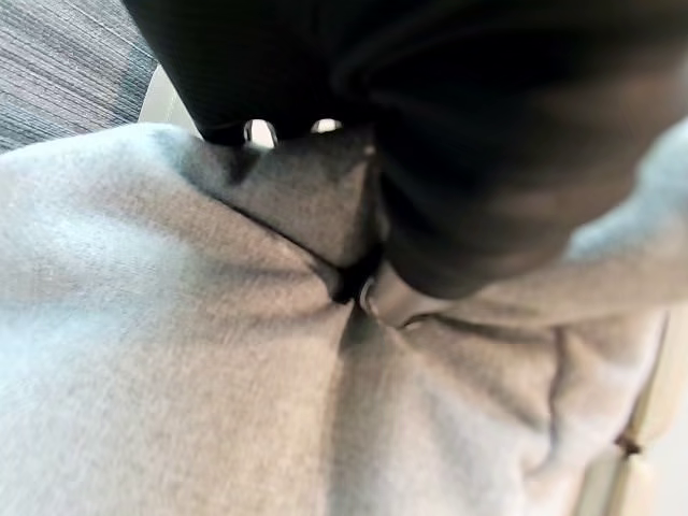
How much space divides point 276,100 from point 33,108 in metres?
0.63

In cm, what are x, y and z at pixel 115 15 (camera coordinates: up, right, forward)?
(41.1, -36.9, 52.5)

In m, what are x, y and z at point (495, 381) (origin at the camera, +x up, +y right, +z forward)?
(-0.030, 0.042, 0.097)

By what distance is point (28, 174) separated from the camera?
85 mm

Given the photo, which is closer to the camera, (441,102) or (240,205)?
(441,102)

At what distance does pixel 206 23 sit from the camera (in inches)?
2.45

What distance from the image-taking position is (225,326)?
0.08 m

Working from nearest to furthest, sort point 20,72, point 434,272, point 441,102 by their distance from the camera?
1. point 441,102
2. point 434,272
3. point 20,72

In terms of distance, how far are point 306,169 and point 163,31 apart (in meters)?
0.04

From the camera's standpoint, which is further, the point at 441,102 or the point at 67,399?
the point at 67,399

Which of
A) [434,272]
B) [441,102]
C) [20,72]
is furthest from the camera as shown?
[20,72]

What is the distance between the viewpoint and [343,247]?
92mm

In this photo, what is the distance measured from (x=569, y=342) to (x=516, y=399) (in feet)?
0.07

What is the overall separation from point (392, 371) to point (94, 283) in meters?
0.08

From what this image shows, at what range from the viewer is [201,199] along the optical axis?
84 mm

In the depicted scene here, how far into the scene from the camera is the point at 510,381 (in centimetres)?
9.8

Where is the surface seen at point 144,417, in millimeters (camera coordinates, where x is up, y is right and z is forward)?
(-36, -52, 86)

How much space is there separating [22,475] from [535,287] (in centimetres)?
14.5

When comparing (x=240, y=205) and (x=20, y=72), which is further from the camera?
(x=20, y=72)

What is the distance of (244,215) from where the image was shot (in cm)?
8.8

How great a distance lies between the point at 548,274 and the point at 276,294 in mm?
73

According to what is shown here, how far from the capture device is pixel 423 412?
92mm

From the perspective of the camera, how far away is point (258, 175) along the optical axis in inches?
3.47
